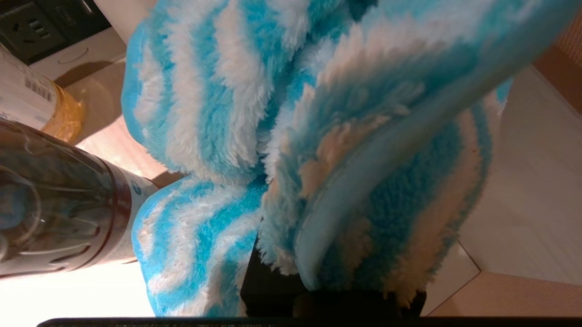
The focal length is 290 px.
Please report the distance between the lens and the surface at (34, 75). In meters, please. 0.224m from the camera.
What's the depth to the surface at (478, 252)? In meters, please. Roughly 0.232m.
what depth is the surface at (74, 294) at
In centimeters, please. Its depth is about 24.2cm.
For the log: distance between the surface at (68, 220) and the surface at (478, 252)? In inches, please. Just about 10.7in.
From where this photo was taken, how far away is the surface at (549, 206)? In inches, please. 5.9in, roughly.
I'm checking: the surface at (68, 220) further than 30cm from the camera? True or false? false
